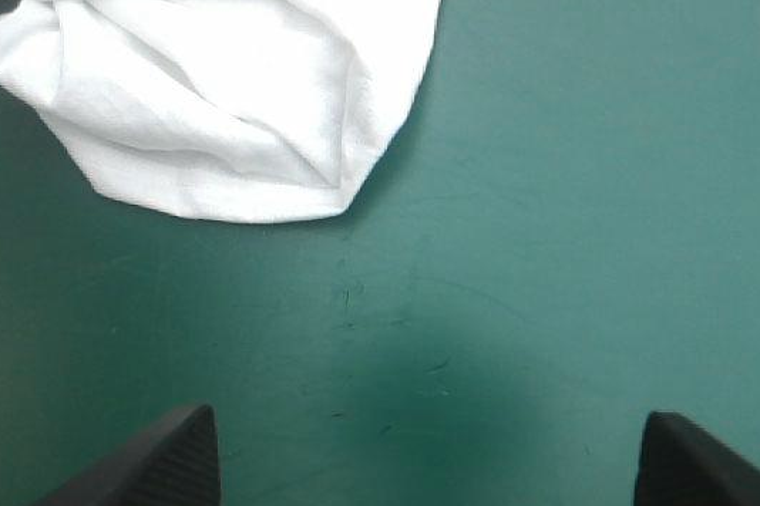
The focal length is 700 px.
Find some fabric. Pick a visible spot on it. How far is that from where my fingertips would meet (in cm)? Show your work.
Where the fingertips would meet: at (429, 457), depth ~ 12.2 cm
Fabric: at (209, 93), depth ~ 27.4 cm
Forward = object depth - fingertip depth = 27.4 - 12.2 = 15.2 cm
Right of the fingertips ~ -8.4 cm
Down from the fingertips ~ -10.2 cm
Straight-line distance = sqrt(forward**2 + right**2 + down**2) = sqrt(15.2**2 + (-8.4)**2 + (-10.2)**2) = 20.1 cm
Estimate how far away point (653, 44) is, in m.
0.282
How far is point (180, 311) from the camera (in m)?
0.272
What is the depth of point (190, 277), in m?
0.274
